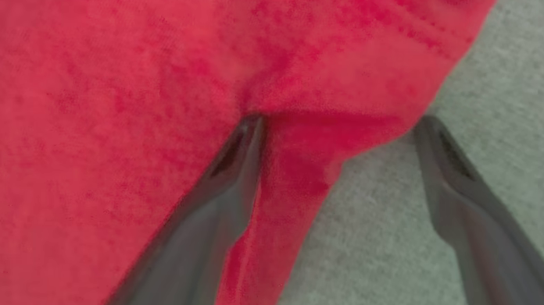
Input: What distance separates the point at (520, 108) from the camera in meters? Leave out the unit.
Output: 0.08
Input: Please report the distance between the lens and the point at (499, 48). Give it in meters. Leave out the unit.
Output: 0.08
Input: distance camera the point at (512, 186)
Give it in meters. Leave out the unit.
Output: 0.09
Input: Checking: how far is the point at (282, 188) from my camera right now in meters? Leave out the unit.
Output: 0.10
